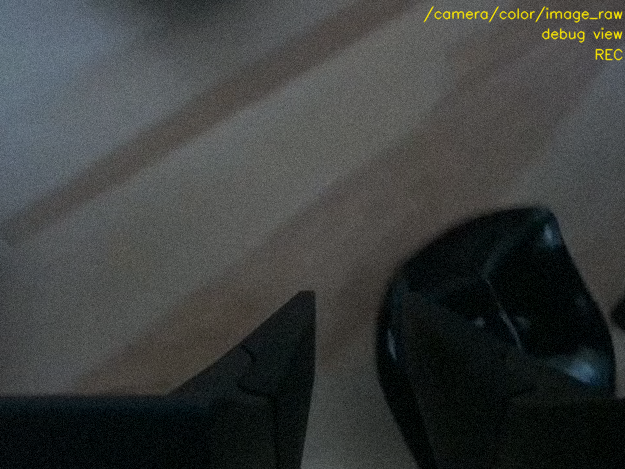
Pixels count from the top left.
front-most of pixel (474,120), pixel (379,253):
pixel (379,253)
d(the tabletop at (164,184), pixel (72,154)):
0.03 metres
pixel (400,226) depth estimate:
0.16 metres
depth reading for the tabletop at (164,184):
0.14 metres
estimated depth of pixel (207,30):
0.17 metres
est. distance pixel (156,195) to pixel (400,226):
0.09 metres
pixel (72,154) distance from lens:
0.14 metres
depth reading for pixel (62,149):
0.14 metres
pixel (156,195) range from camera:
0.14 metres
